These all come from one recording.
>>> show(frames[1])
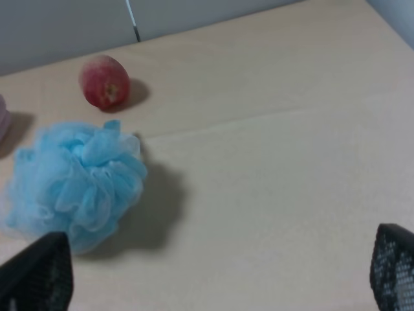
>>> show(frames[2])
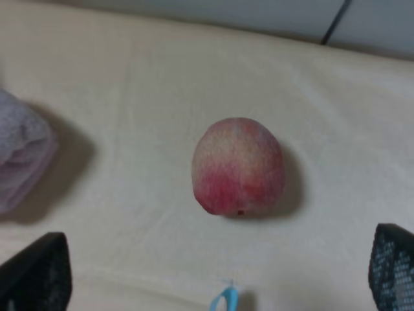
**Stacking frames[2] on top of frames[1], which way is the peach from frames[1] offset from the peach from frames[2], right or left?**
left

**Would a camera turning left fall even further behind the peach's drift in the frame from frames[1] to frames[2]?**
yes

